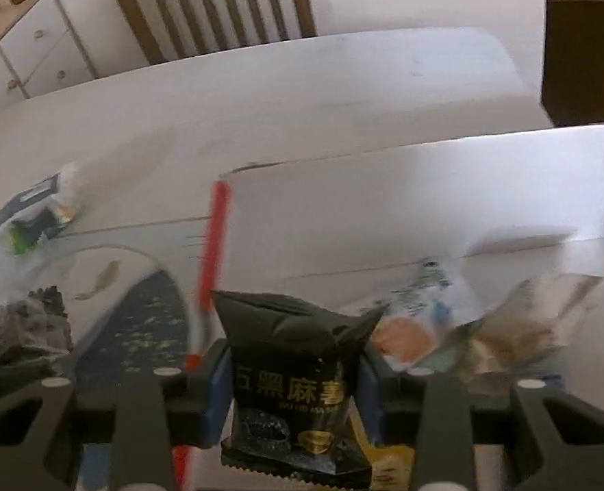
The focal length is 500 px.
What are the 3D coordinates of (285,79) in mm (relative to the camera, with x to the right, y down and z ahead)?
(-18, -182, 543)

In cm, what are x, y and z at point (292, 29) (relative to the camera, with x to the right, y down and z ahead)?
(-2.3, -53.4, 119.2)

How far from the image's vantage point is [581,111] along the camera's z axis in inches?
57.91

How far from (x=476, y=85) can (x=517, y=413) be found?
45.3 cm

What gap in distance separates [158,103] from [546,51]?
65.64 inches

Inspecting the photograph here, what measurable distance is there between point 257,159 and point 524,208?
0.813ft

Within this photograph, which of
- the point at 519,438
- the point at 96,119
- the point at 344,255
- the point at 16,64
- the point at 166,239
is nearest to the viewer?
the point at 519,438

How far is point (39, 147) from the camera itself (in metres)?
0.593

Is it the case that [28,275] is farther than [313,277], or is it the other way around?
[28,275]

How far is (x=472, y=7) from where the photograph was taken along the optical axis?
1.143 metres

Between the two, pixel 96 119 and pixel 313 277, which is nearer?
pixel 313 277

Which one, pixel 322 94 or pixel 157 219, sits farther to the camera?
pixel 322 94

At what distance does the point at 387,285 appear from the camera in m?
0.342

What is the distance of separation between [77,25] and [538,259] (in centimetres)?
135.9

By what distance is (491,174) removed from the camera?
0.955ft

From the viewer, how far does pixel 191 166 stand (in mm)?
482

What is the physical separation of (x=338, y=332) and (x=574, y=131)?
0.747 feet

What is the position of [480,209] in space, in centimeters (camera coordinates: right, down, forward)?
(11.4, -2.2, 31.3)

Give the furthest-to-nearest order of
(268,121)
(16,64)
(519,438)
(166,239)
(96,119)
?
1. (16,64)
2. (96,119)
3. (268,121)
4. (166,239)
5. (519,438)

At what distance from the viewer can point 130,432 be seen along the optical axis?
71 millimetres

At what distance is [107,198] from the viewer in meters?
0.486

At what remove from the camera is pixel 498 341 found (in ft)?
0.879

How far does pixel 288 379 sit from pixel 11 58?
1.216 metres
